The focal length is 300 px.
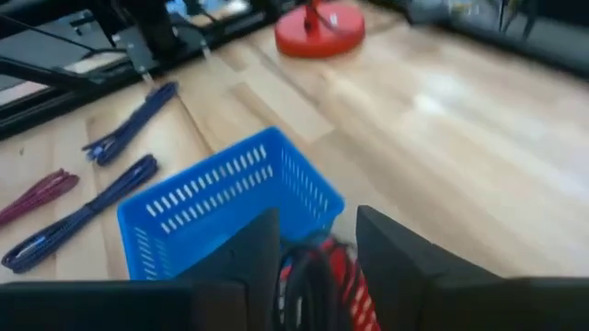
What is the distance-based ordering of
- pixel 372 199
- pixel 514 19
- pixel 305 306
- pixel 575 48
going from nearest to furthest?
1. pixel 305 306
2. pixel 372 199
3. pixel 575 48
4. pixel 514 19

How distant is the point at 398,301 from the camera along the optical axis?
0.242 ft

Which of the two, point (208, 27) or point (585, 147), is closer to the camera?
point (585, 147)

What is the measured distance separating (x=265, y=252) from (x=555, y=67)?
17.54 inches

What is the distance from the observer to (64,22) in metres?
0.798

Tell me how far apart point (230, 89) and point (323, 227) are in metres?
0.297

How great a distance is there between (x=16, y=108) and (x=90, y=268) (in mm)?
363

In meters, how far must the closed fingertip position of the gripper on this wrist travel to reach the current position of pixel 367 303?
0.094

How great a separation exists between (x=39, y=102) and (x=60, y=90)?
1.44 inches

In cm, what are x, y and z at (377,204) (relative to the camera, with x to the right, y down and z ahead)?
(7.9, 3.4, 27.3)

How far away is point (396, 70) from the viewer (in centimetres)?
40.5

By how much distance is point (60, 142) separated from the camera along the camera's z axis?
1.369 feet

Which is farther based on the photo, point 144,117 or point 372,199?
point 144,117

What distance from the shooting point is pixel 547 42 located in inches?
14.45

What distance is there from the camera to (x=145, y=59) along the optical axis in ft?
1.616

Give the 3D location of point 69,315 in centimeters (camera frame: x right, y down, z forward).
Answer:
(-2.6, 1.8, 3.5)

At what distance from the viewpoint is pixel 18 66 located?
0.407 m

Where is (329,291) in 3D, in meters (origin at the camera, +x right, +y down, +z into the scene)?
(0.021, 0.069, 0.165)

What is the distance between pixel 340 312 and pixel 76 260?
26.1 centimetres

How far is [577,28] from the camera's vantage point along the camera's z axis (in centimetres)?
38.8

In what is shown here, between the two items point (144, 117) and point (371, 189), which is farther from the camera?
point (144, 117)

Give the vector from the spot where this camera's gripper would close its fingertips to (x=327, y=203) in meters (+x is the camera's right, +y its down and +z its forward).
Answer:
(0.017, 0.009, 0.120)

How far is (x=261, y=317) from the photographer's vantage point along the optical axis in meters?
0.071

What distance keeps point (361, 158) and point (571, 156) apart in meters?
0.190

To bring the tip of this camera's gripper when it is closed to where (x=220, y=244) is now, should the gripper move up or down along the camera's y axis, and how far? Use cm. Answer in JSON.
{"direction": "down", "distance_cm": 5.1}

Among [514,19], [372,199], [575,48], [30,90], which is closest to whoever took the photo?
[372,199]

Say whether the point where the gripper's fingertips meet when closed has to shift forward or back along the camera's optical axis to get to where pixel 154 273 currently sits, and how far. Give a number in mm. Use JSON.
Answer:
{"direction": "forward", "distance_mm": 112}
